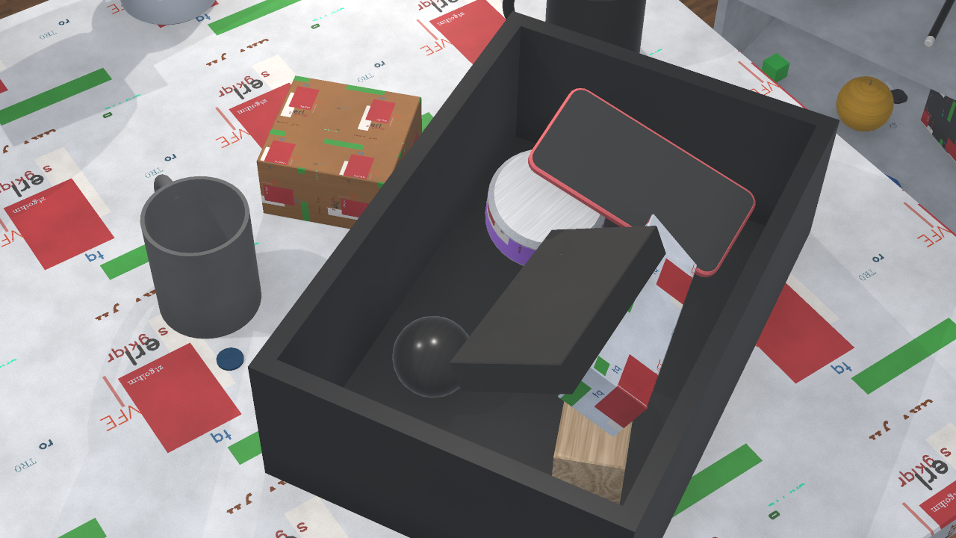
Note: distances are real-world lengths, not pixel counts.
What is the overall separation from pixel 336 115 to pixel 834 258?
0.40m

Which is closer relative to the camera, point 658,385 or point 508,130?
point 658,385

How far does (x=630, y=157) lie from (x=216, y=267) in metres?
0.30

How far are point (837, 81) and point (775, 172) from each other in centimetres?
125.9

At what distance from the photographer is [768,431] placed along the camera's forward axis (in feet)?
3.56

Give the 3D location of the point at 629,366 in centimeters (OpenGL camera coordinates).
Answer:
(9.5, -6.1, -97.5)

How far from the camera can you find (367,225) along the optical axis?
3.421ft

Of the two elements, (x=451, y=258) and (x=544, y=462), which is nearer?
(x=544, y=462)

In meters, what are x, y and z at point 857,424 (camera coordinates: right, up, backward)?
(0.265, -0.109, -1.089)

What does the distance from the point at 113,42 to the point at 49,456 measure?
0.42 meters

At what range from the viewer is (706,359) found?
973 millimetres

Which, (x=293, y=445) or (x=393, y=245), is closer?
(x=293, y=445)

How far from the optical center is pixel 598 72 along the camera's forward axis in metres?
1.17

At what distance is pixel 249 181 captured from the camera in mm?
1233

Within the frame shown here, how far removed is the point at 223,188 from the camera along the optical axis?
110.9 centimetres

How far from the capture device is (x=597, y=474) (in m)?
1.01

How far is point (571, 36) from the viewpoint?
1169 mm
